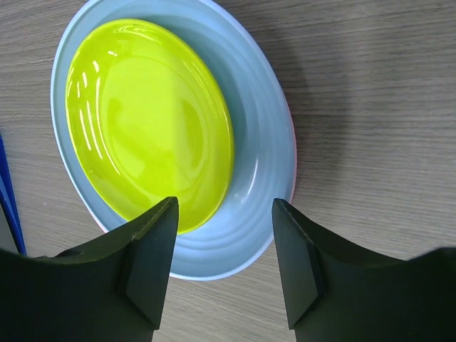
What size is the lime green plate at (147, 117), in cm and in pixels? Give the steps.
Actual size ≈ 14.4 cm
Opposite edges: (114, 20), (185, 232)
Size in the image = √((185 − 114)² + (232 − 20)²) = 224 px
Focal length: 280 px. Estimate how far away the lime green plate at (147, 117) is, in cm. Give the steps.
Depth = focal length × actual size ÷ size in the image = 280 × 14.4 ÷ 224 = 18.0 cm
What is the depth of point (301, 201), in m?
0.19
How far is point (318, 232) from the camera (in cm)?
9.5
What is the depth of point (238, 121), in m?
0.17
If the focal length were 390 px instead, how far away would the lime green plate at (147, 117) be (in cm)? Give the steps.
Depth = focal length × actual size ÷ size in the image = 390 × 14.4 ÷ 224 = 25.1 cm
